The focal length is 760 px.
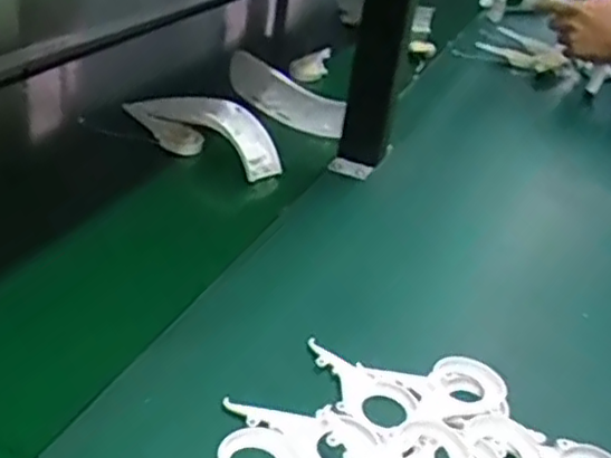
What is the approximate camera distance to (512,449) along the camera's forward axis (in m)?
0.446

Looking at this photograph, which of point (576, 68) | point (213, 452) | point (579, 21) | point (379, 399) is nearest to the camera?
point (213, 452)

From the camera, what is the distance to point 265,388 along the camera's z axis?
0.482 m

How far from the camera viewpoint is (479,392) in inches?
19.52

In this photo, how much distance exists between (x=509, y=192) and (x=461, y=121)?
0.127 meters

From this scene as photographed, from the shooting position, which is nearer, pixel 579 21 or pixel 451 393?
pixel 451 393

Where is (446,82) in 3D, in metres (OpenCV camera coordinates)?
(0.203, -0.212, 1.102)

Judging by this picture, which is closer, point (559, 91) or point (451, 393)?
point (451, 393)

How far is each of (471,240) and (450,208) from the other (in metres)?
0.064

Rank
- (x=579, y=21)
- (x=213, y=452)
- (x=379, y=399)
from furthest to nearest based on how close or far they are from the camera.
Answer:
(x=579, y=21), (x=379, y=399), (x=213, y=452)

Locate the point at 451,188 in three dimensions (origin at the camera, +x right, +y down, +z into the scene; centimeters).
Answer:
(23.8, -6.6, 124.0)

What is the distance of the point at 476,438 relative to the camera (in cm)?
45.0

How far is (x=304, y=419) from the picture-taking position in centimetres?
44.2

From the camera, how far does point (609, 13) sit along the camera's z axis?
3.988ft

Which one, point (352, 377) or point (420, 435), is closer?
point (420, 435)

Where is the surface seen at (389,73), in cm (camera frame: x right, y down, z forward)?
(8.4, -15.6, 76.0)

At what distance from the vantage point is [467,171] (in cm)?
118.5

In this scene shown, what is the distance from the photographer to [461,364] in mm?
496

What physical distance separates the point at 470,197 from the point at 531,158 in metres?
0.184

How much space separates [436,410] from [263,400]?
10.8 cm

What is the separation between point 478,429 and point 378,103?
0.400 m

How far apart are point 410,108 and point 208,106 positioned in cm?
47.7

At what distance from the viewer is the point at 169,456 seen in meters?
0.408
